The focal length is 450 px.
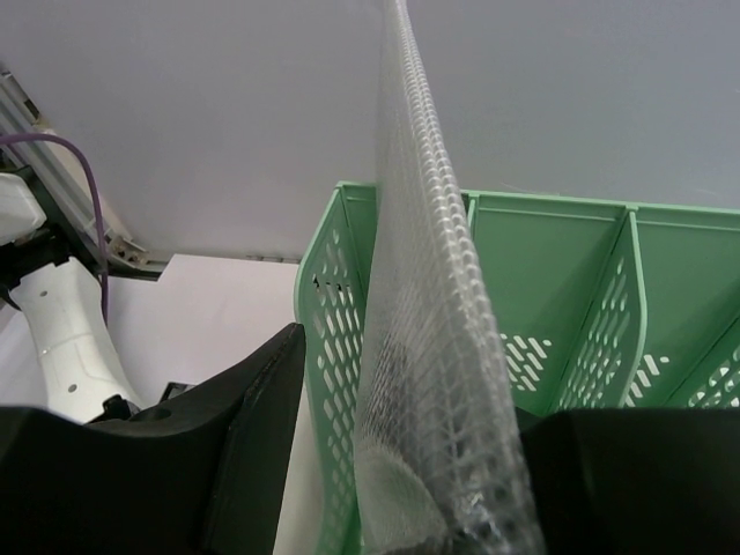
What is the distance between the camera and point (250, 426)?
0.269 feet

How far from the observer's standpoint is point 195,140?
49.1 centimetres

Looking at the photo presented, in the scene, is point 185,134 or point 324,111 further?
point 185,134

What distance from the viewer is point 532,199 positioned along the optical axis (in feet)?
0.798

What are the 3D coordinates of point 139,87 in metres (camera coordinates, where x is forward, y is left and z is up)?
(0.454, 0.234, 0.200)

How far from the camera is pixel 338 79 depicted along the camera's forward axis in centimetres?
40.3

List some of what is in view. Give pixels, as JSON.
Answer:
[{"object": "pouch", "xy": [434, 382]}]

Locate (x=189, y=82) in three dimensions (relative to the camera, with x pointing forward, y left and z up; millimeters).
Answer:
(437, 177, 196)

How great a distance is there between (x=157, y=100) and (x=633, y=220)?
450mm

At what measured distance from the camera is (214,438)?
0.064 meters

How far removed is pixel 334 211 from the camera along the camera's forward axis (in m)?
0.267

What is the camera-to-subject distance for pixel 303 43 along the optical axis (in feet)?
1.263

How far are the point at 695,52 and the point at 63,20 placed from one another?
0.537 m

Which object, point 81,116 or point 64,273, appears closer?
point 64,273

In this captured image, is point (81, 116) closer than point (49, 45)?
No

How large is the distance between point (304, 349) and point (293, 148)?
371 millimetres

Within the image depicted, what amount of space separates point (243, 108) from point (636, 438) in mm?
477

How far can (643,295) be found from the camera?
7.77 inches
